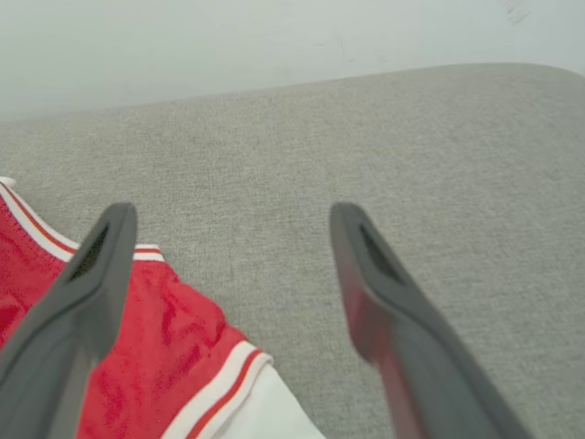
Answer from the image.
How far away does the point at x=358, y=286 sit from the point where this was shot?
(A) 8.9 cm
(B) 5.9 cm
(A) 8.9 cm
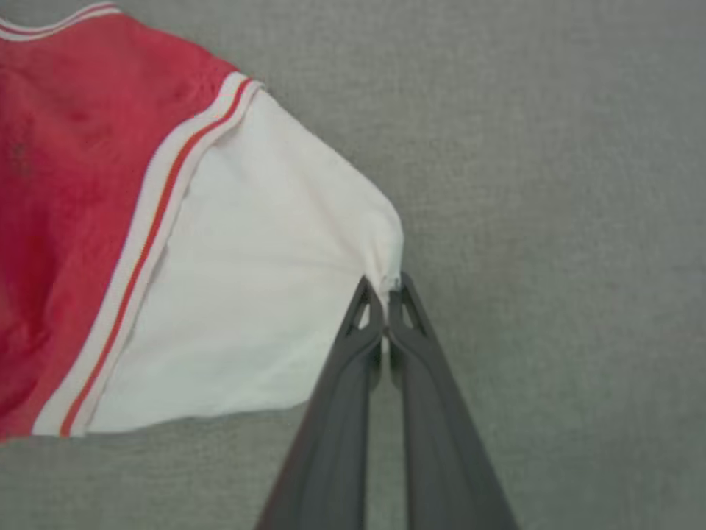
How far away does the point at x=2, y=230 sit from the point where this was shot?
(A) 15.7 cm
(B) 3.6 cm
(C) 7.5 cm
(A) 15.7 cm
